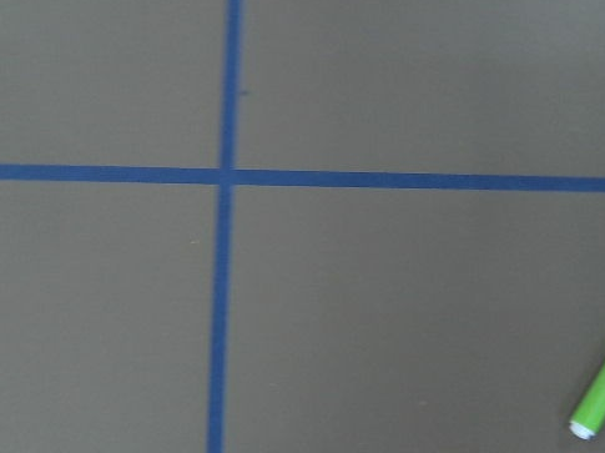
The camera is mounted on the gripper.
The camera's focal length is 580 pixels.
What is the depth value of the spot at (x=76, y=177), in cm?
Answer:
36.6 centimeters
The spot at (x=286, y=358) is less than 47 centimeters from camera, true? Answer yes or no.
Answer:
yes
Please report the distance between the lens and the spot at (x=23, y=291). In cm, please.
Answer:
35.9 centimeters
Looking at this photo, what's the depth of the spot at (x=275, y=246), in cm?
Answer:
37.0 centimeters
How far does the spot at (x=475, y=162) lie from the point of view of this shot, in cm?
Answer:
38.2 centimeters
The spot at (x=417, y=197) is how far from the camera, in cm?
Answer:
37.8 centimeters
